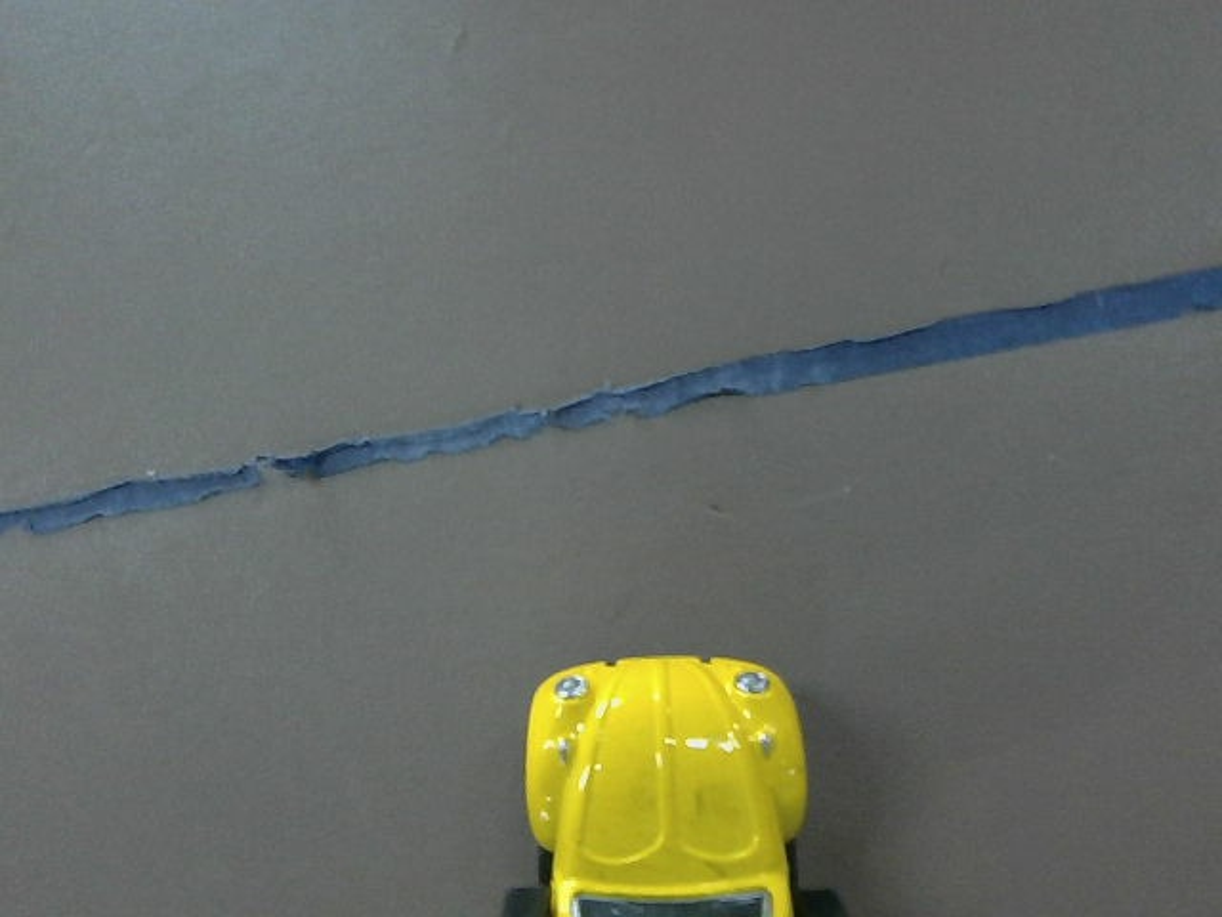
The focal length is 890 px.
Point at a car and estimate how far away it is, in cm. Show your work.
Position in the image: (663, 759)
Edge pixels: (526, 786), (806, 786)
Size in the image = 806 − 526 = 280 px
True size ≈ 4.5 cm
Depth = focal length × true size / size in the image = 890 × 4.5 / 280 = 14.3 cm
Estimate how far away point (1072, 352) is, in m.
0.189
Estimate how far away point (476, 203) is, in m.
0.215
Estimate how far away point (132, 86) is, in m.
0.237
